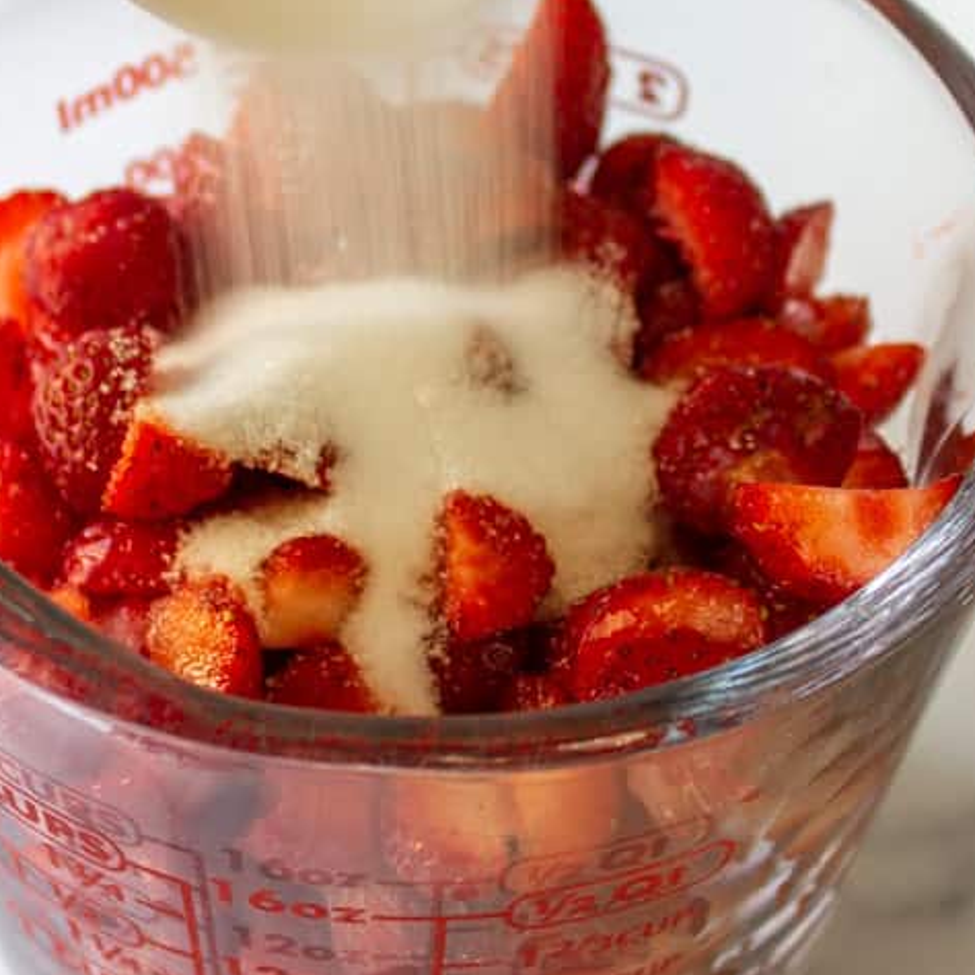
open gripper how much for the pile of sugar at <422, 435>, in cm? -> 5.0 cm
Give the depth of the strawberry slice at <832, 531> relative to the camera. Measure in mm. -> 342 mm
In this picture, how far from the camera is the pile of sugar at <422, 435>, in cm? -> 36.0 cm
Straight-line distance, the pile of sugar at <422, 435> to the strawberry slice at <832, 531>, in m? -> 0.045 m
